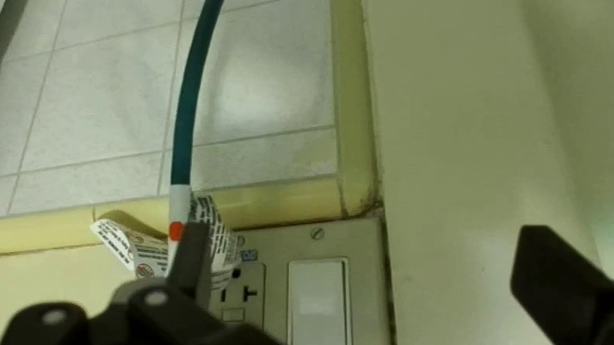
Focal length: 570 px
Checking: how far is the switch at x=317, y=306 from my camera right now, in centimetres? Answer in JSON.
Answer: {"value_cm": 29.0}
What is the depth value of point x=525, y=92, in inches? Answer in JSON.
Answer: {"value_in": 12.4}
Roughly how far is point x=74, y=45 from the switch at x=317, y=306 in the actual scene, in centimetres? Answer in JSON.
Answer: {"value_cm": 27.9}
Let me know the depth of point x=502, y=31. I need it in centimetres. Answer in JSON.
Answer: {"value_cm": 33.7}
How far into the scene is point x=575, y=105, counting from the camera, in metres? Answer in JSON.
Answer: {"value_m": 0.432}
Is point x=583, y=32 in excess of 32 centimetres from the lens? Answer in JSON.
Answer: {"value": true}
